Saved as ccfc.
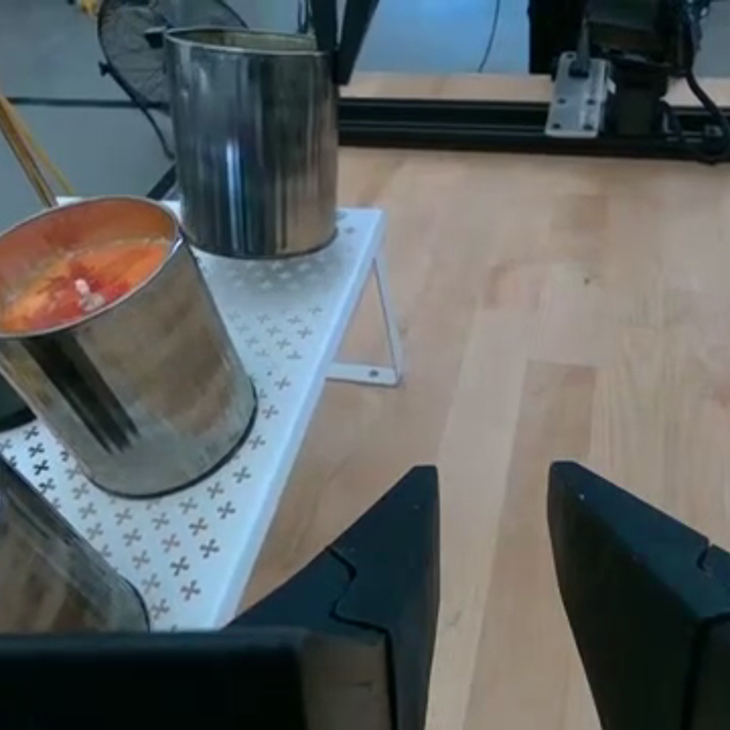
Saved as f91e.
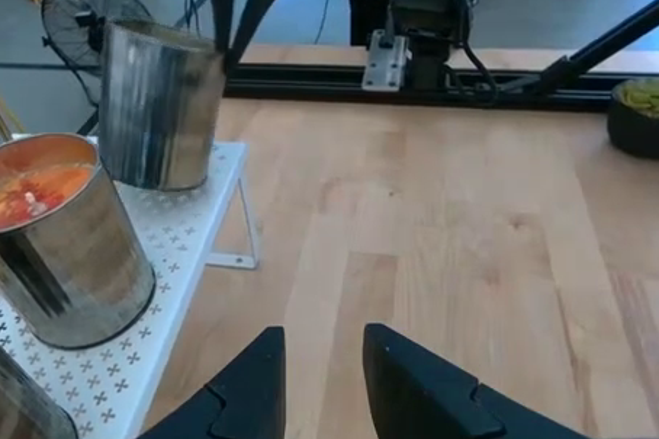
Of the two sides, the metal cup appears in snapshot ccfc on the left.
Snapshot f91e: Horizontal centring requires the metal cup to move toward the right.
